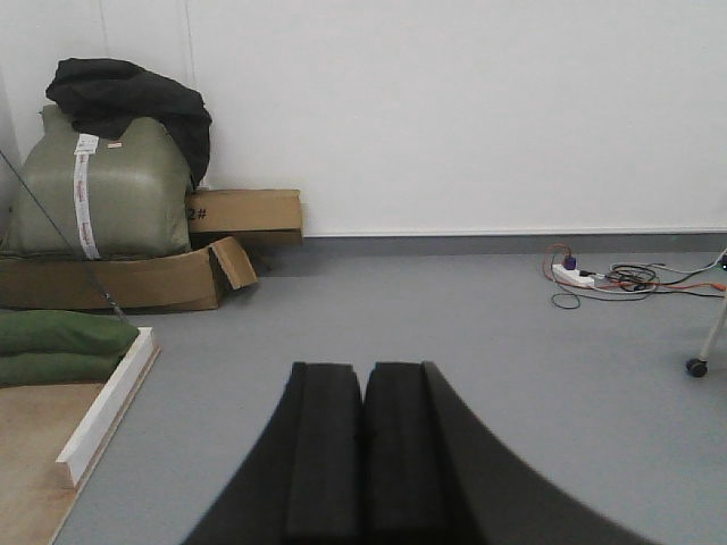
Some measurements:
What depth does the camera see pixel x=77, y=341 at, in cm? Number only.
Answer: 167.5
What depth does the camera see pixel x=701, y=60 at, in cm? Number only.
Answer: 245.3
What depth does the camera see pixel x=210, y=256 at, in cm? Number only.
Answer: 217.1
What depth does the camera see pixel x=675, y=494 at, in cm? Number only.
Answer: 132.1
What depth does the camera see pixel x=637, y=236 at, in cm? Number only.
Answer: 276.9
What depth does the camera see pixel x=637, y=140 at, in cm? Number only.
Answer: 257.9
